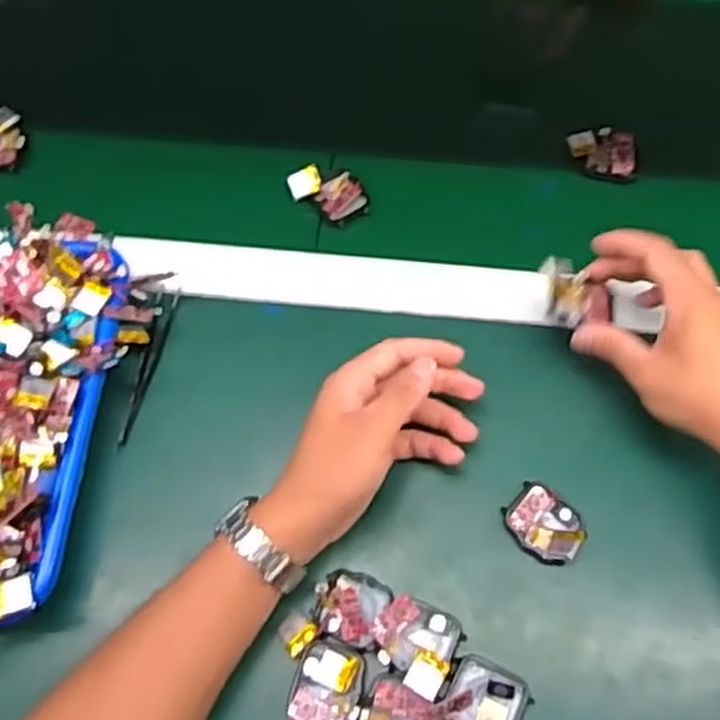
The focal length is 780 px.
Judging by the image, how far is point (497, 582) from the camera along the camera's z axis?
0.480m

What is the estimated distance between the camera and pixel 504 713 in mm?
447

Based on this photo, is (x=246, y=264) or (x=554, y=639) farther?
(x=246, y=264)

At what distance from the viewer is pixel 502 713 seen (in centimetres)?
44.7

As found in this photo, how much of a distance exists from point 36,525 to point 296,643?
167 millimetres

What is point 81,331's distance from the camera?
20.45 inches

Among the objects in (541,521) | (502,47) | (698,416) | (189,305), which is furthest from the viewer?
(502,47)

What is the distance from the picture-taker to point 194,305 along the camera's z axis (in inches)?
22.24

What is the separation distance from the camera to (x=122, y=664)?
41.1 cm

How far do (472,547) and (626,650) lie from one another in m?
0.106

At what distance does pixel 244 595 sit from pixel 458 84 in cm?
110.0

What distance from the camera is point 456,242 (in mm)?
616

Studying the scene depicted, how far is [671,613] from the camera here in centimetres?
45.3

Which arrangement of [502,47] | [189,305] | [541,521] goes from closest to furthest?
1. [541,521]
2. [189,305]
3. [502,47]

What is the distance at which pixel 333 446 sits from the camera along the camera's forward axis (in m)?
0.443

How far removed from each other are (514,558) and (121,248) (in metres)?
0.332

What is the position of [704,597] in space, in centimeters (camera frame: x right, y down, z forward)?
(20.1, 13.8, 44.9)

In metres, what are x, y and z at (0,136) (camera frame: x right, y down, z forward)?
(-0.278, -0.175, 0.626)

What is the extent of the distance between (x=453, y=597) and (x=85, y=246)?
338 mm

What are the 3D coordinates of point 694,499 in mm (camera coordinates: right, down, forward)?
(203, 84, 463)

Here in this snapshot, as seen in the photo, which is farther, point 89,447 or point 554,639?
point 89,447

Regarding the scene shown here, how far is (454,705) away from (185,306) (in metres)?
0.313
